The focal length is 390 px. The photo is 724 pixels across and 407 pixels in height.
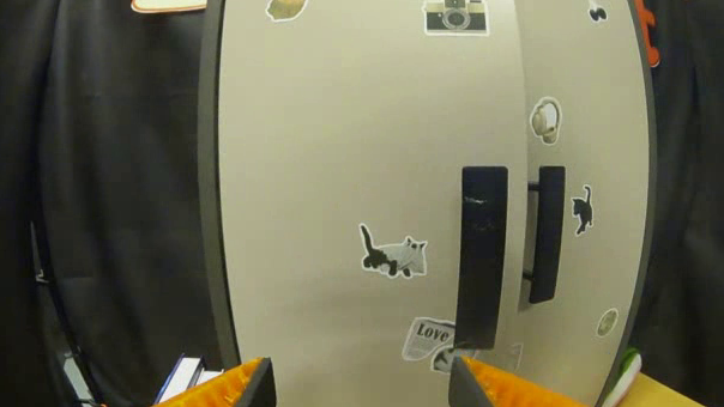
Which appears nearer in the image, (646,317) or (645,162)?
(645,162)

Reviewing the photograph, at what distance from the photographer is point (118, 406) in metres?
0.637

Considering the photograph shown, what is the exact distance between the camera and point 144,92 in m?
0.599

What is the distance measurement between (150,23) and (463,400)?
0.776m

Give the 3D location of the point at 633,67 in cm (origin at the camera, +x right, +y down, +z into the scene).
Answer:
(32.5, -18.3, 34.7)

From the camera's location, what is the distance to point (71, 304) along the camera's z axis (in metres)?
0.574

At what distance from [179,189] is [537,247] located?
0.617 m

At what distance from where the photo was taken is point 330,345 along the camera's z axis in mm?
313

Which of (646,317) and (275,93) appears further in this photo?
(646,317)

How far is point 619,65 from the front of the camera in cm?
34.0

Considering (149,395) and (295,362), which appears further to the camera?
(149,395)

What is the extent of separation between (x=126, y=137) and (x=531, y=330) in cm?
72.1

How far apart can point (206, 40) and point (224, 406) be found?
0.323 meters

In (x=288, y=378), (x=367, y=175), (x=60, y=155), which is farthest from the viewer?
(x=60, y=155)

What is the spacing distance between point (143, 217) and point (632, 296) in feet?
2.652

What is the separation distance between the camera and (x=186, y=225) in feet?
2.203

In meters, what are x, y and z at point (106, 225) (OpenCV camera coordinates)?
(-0.483, 0.049, 0.608)

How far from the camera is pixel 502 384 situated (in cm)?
12.0

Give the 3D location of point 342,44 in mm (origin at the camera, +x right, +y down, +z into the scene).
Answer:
(-15, -138, 270)

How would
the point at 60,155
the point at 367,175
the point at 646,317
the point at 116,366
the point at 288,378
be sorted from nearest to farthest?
the point at 367,175 < the point at 288,378 < the point at 60,155 < the point at 116,366 < the point at 646,317

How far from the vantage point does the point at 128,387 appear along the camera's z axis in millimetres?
648

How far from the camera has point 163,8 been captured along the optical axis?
55.1 centimetres

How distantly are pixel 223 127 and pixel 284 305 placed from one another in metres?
0.180
